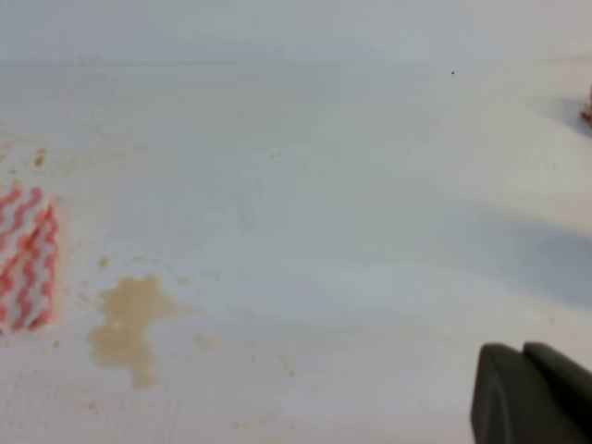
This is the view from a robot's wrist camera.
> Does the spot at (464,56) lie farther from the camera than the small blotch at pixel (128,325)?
Yes.
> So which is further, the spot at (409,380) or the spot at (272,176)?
The spot at (272,176).
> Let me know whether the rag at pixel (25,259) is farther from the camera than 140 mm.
Yes.
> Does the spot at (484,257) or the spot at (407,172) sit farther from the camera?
The spot at (407,172).
